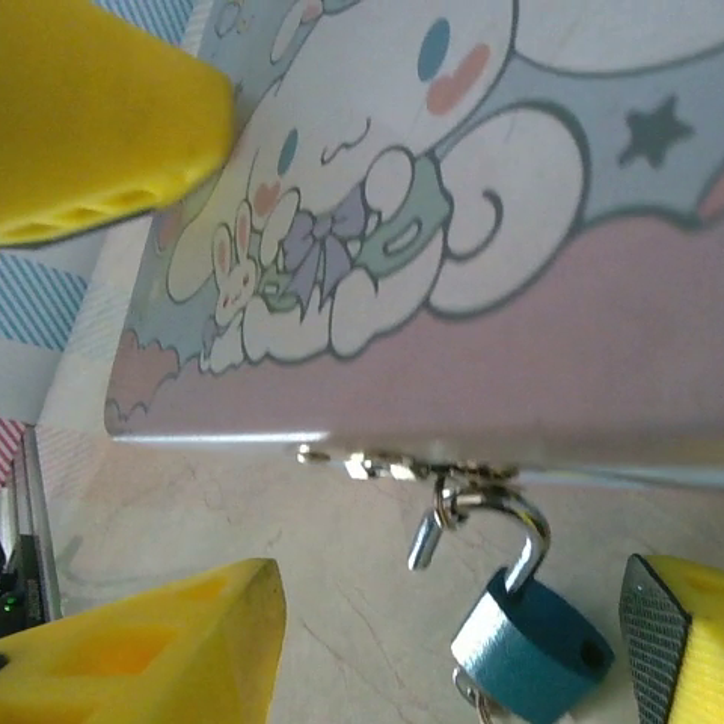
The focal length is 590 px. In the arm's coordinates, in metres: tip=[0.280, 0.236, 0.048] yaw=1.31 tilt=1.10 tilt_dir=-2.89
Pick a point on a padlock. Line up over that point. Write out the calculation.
Padlock: at (534, 652)
Spot straight below the gripper: (519, 591)
Error right in the image ≈ 0.003 m
Error up in the image ≈ -0.010 m
Image right, in the arm's axes = (cos(yaw), sin(yaw)) = (cos(1.31), sin(1.31)) = (0.258, 0.966)
Image up, in the arm's axes = (-sin(yaw), cos(yaw)) = (-0.966, 0.258)
Move = error right × image right + error up × image up = 0.003 × (0.258, 0.966) + (-0.010) × (-0.966, 0.258) = (0.010, 0.000) m
Target = tip + move = (0.280, 0.236) + (0.010, 0.000) = (0.290, 0.236) m
Length of the move = √(0.010² + 0.000²) = 0.010 m
Already lined up (within 0.02 m)? 0.010 < 0.02, so yes
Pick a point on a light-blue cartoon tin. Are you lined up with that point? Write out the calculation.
Light-blue cartoon tin: at (647, 287)
Spot straight below the gripper: (519, 591)
Error right in the image ≈ 0.054 m
Error up in the image ≈ 0.015 m
Image right, in the arm's axes = (cos(yaw), sin(yaw)) = (cos(1.31), sin(1.31)) = (0.258, 0.966)
Image up, in the arm's axes = (-sin(yaw), cos(yaw)) = (-0.966, 0.258)
Move = error right × image right + error up × image up = 0.054 × (0.258, 0.966) + 0.015 × (-0.966, 0.258) = (-0.001, 0.056) m
Target = tip + move = (0.280, 0.236) + (-0.001, 0.056) = (0.279, 0.292) m
Length of the move = √((-0.001)² + 0.056²) = 0.056 m
Lined up (within 0.02 m)? 0.056 ≥ 0.02, so no
